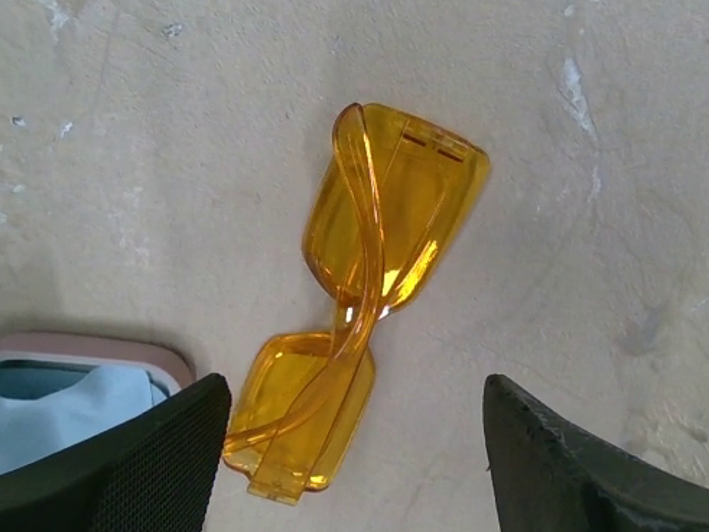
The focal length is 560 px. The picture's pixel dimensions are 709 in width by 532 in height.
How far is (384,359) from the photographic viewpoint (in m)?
0.205

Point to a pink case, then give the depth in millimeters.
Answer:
(91,352), 193 millimeters

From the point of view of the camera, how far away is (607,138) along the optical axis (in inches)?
6.87

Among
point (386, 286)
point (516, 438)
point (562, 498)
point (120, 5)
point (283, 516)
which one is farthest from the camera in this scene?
point (283, 516)

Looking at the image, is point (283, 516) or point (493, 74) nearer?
point (493, 74)

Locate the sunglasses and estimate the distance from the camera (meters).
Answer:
(377,256), 0.180 meters

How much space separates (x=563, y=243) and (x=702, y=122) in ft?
0.185

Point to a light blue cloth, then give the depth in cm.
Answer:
(42,414), 19.5 cm

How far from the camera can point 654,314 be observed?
0.653 feet

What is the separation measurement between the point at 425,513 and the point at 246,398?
9.6 centimetres

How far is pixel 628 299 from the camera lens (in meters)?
0.197

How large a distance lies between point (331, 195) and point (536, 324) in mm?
88

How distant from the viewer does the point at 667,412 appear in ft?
0.711

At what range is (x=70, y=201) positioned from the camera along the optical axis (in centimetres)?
18.1

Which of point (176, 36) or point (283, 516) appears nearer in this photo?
point (176, 36)

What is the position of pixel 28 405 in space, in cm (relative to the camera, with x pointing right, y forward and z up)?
(-10.9, 19.0, -4.7)

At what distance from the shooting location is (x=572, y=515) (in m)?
0.080

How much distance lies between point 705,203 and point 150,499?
18.7 cm

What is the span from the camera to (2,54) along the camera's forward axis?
0.165 m

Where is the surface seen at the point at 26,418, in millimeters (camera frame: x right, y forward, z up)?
(-111, 193, -52)
